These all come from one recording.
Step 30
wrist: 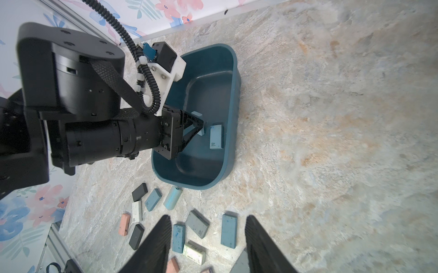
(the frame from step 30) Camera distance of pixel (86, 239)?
46 cm from the camera.
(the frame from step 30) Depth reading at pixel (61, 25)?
I'd estimate 54 cm.
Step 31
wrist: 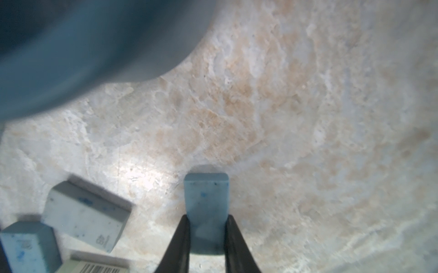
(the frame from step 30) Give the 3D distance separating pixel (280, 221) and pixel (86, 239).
Approximately 56 cm.
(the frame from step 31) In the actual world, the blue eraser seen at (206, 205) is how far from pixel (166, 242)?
Just about 5 cm.
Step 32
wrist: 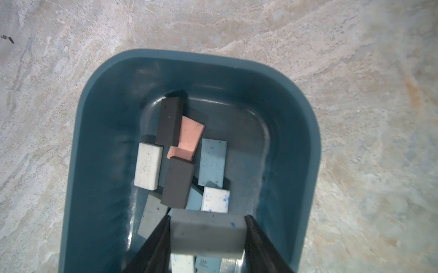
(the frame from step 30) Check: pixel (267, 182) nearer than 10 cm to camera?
nope
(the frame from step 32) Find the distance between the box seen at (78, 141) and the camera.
The depth is 11 cm.
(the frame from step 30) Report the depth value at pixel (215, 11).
41 cm.
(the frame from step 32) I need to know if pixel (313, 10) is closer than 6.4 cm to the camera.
nope
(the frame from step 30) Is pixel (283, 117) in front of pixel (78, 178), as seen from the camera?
yep
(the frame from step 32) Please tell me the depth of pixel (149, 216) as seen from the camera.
I'd say 16 cm.
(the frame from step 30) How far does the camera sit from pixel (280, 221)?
Close to 23 cm.
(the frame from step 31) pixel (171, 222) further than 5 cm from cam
yep
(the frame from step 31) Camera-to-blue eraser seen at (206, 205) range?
It's roughly 8 cm from the lens.
